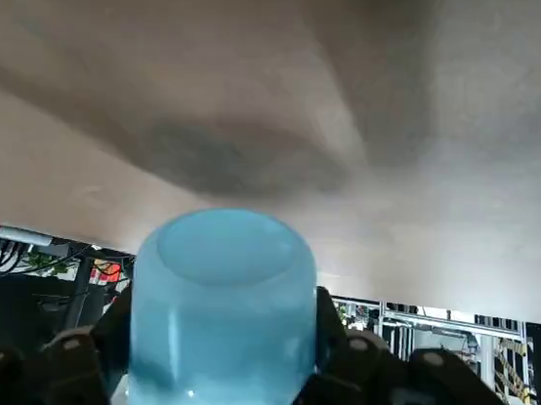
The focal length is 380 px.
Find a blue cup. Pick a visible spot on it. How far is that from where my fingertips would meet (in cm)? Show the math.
Where the fingertips would meet: at (227, 301), depth ≈ 15.6 cm
Blue cup: at (223, 306), depth ≈ 10.0 cm
Ahead = object depth − fingertip depth = 10.0 − 15.6 = -5.6 cm
Right of the fingertips ≈ 0.2 cm
Down from the fingertips ≈ -1.7 cm
Straight-line distance = √(ahead² + right² + down²) = √((-5.6)² + 0.2² + (-1.7)²) = 5.9 cm
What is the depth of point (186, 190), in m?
0.198
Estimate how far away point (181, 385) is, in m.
0.104
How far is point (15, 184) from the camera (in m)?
0.256
